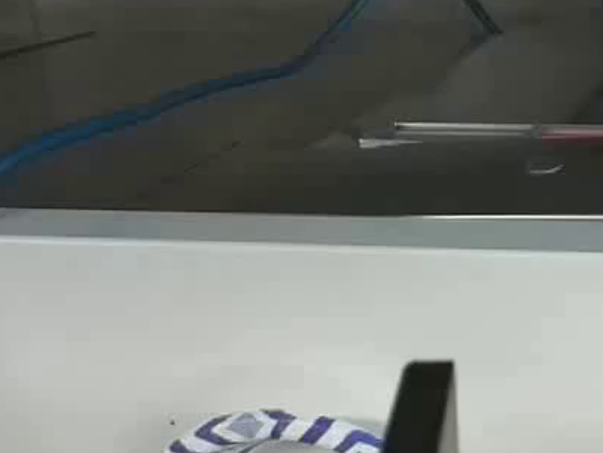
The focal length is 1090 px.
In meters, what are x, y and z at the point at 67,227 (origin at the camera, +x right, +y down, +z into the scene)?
(-0.096, 0.001, 0.499)

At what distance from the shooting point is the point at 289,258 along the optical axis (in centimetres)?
45.4

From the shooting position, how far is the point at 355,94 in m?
0.73

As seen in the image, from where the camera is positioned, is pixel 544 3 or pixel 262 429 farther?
pixel 544 3

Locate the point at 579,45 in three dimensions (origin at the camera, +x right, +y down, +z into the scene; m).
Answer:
(0.316, -0.209, 1.224)

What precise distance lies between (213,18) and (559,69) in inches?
17.05

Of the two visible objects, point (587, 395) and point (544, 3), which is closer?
point (587, 395)

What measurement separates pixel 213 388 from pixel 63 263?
8.2cm

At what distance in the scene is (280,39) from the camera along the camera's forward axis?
54.10 inches

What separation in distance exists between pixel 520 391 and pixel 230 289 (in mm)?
127

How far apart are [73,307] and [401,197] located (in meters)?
0.15

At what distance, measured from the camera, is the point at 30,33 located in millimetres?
1500

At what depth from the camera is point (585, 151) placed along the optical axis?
1.667 ft

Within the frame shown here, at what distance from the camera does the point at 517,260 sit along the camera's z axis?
0.42 m

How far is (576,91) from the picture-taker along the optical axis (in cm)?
122.8

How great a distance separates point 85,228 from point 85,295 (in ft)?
0.09

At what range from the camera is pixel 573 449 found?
43.3 centimetres

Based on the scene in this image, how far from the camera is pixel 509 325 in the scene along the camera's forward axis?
0.43m

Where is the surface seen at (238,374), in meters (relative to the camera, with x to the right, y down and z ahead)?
(-0.025, 0.063, 0.482)

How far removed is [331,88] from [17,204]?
248mm
